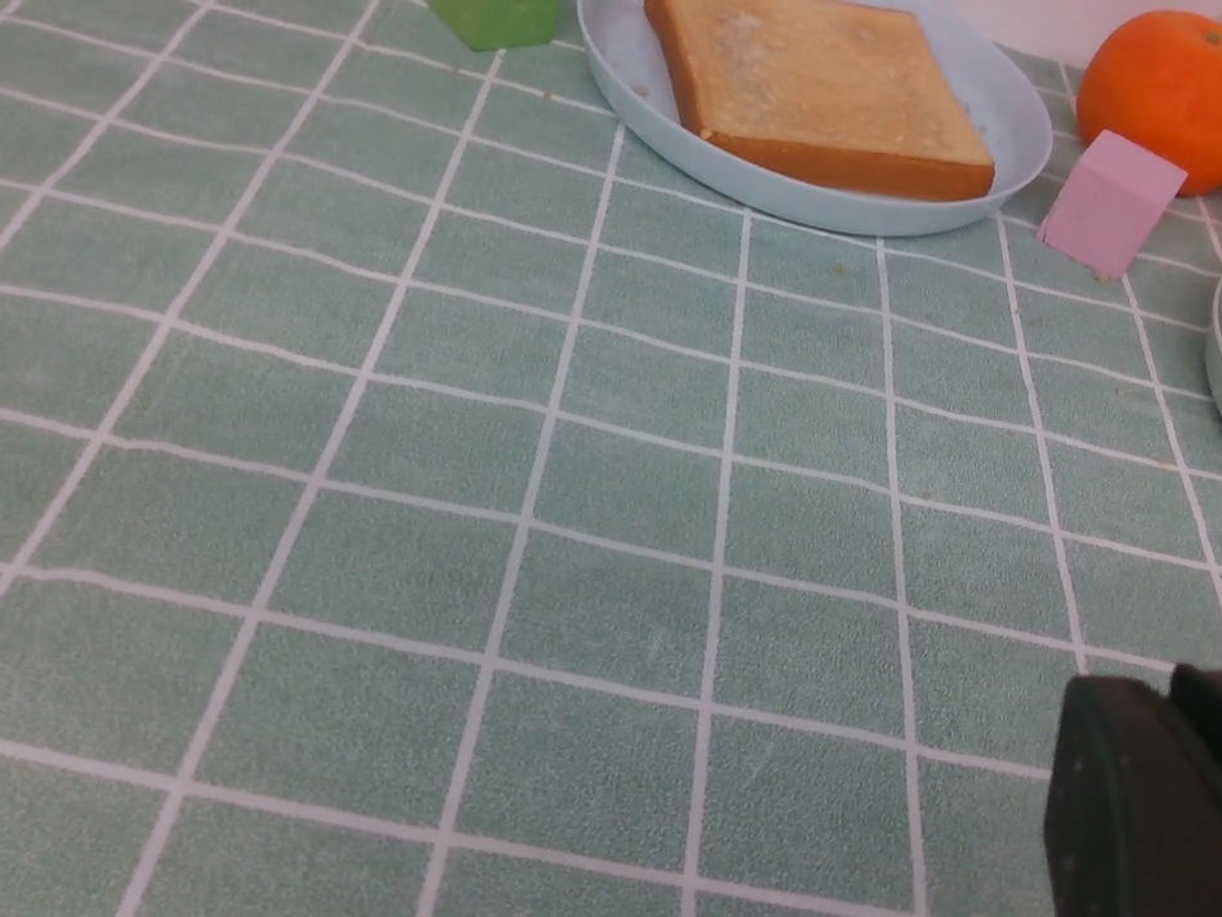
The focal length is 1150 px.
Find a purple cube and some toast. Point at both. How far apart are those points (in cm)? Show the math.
Purple cube: at (1120, 186), depth ≈ 40.5 cm
Toast: at (810, 84), depth ≈ 40.7 cm
Difference across the image ≈ 11.5 cm
Depth difference = 40.7 - 40.5 = 0.2 cm
Total distance = √(difference across the image² + depth difference²) = √(11.5² + 0.2²) = 11.5 cm
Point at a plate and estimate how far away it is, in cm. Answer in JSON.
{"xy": [996, 93], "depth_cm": 47.5}
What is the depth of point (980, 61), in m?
0.483
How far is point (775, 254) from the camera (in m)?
0.383
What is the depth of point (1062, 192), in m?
0.418
